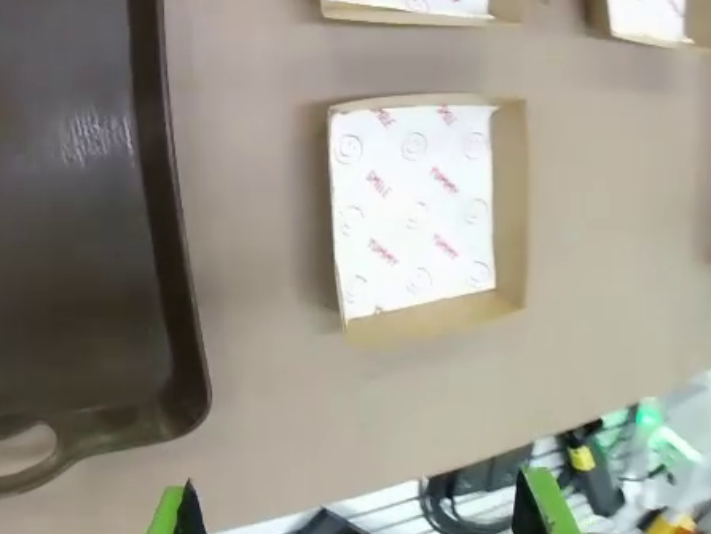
Question: What distance separates the spot at x=663, y=432 from the camera (centimetres)?
Answer: 73.0

Question: What distance separates the spot at x=121, y=255 from the camera (centimetres)?
Answer: 30.5

Question: What distance separates the spot at x=361, y=365 from the camera (centimetres)?
Answer: 38.5

Question: What distance separates the spot at x=306, y=471 from the camera (centimetres)?
Answer: 39.1

Question: What distance separates the spot at x=453, y=488 from the camera (centimetres)?
Answer: 62.7

Question: What distance separates the spot at x=321, y=11 from the camera (centimetres)?
Answer: 31.4

